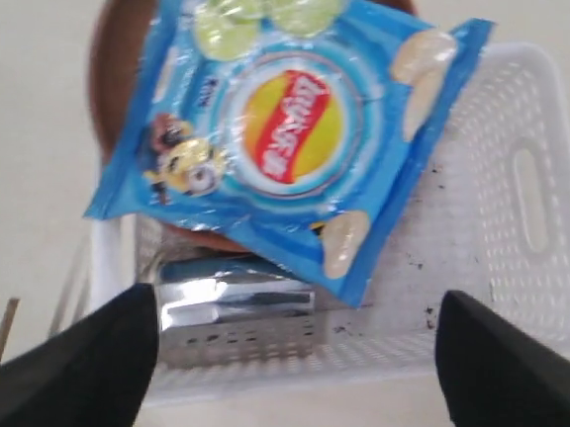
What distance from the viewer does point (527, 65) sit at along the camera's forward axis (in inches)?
9.63

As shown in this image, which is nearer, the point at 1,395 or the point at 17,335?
the point at 1,395

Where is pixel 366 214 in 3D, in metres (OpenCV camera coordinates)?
(0.035, 0.001, 0.210)

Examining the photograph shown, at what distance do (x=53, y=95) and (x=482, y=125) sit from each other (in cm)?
27.1

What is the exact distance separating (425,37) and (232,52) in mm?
74

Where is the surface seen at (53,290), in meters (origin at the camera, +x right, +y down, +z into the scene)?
(-0.139, 0.046, 0.297)

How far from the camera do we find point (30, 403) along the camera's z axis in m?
0.068

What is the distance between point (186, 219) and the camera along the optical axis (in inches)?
8.21

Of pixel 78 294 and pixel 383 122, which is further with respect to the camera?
pixel 78 294

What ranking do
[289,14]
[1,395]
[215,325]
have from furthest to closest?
[215,325]
[289,14]
[1,395]

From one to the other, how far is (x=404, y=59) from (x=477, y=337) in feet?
0.407

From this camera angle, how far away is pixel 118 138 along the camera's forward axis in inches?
8.63

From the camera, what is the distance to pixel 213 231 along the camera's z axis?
231 mm

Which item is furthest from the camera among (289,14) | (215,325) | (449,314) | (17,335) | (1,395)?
(17,335)

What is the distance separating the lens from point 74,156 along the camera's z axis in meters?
0.311

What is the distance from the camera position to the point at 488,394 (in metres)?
0.091

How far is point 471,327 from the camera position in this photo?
9.9 centimetres

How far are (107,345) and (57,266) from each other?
233mm

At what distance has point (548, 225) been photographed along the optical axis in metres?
0.252

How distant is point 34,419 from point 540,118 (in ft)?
0.829

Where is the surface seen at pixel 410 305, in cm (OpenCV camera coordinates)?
(7.5, 5.6, 29.6)

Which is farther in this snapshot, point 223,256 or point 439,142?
point 439,142

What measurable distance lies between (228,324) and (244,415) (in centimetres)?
7.9
